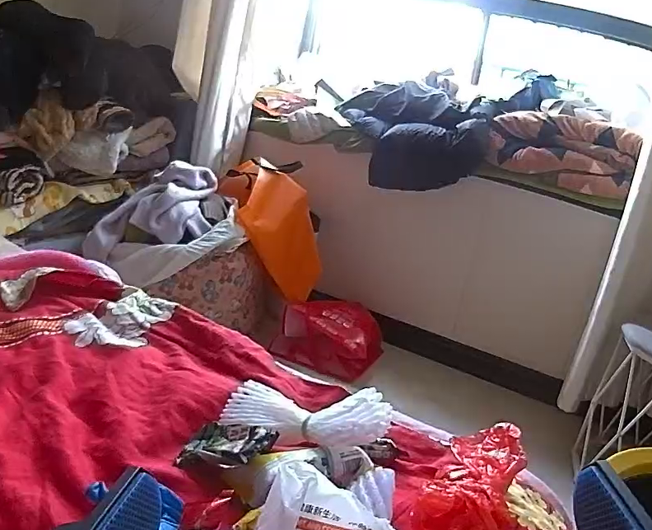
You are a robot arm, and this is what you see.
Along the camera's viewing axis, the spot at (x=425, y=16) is 2.16m out.
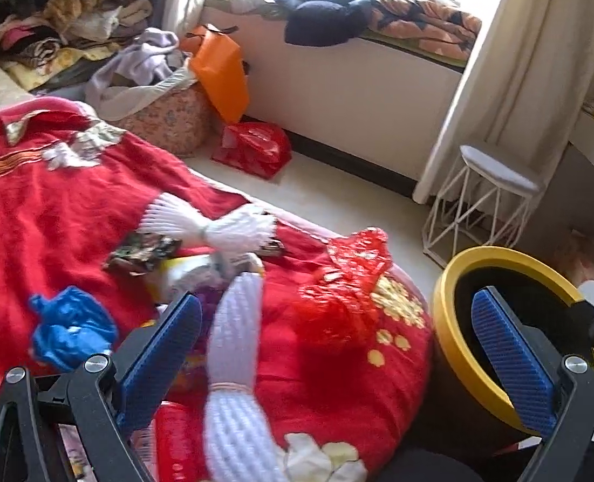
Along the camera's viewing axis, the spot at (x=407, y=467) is 0.21m out.
